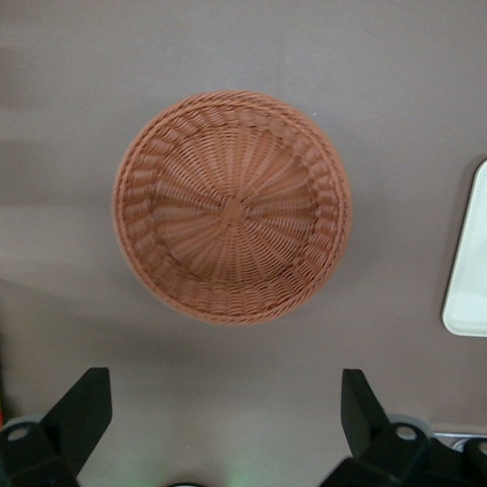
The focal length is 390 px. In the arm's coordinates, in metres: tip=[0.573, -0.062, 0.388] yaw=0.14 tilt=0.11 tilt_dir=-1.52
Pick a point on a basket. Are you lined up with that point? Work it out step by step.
Basket: at (231, 205)
Where the gripper would land: (250, 212)
Gap right in the image ≈ -0.024 m
Gap up in the image ≈ 0.009 m
Image right, in the arm's axes = (cos(yaw), sin(yaw)) = (cos(0.14), sin(0.14)) = (0.990, 0.140)
Image up, in the arm's axes = (-sin(yaw), cos(yaw)) = (-0.140, 0.990)
Move = gap right × image right + gap up × image up = -0.024 × (0.990, 0.140) + 0.009 × (-0.140, 0.990) = (-0.025, 0.006) m
New position = tip + move = (0.573, -0.062) + (-0.025, 0.006) = (0.548, -0.056) m
Length of the move = √((-0.025)² + 0.006²) = 0.026 m
Lined up (within 0.02 m)? 0.026 ≥ 0.02, so no
